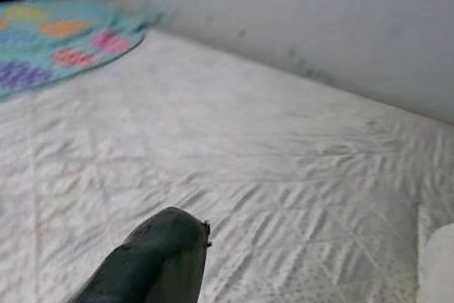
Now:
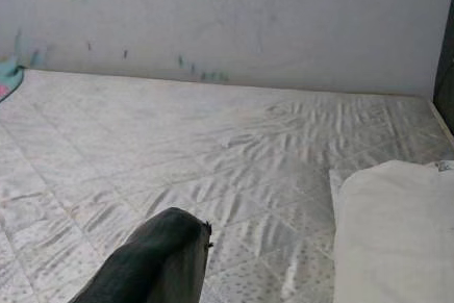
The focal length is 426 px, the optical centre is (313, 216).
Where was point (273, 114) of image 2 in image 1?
[372, 129]
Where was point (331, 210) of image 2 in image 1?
[416, 253]
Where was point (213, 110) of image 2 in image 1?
[314, 111]
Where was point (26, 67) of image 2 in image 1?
[150, 25]
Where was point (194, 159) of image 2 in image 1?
[287, 160]
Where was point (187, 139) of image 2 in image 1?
[284, 136]
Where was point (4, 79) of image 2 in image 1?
[129, 34]
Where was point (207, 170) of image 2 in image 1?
[299, 175]
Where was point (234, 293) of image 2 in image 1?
out of view
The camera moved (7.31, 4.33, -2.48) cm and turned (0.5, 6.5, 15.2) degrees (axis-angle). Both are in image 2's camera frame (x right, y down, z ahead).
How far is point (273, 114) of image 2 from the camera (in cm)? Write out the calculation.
Same point in image 1: (372, 129)
Lens distortion: small
Without the rotation = (372, 129) rotated by (-0.5, -6.5, -15.2) degrees = (300, 127)
Shift in x = 300 - 273 = 27 px
Pixels from centre = 300 - 313 = -13 px
Depth = (focal length · move right - pixels from centre · move ahead) / shift = (426 · 7.31 - (-13) · (-2.48)) / 27 = (3114.06 - 32.24) / 27 = 3081.82 / 27 = 114.1 cm
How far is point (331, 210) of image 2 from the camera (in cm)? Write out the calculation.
Same point in image 1: (416, 253)
Lens distortion: small
Without the rotation = (416, 253) rotated by (-0.5, -6.5, -15.2) degrees = (373, 234)
Shift in x = 373 - 331 = 42 px
Pixels from centre = 373 - 313 = 60 px
Depth = (focal length · move right - pixels from centre · move ahead) / shift = (426 · 7.31 - 60 · (-2.48)) / 42 = (3114.06 - (-148.8)) / 42 = 3262.86 / 42 = 77.7 cm
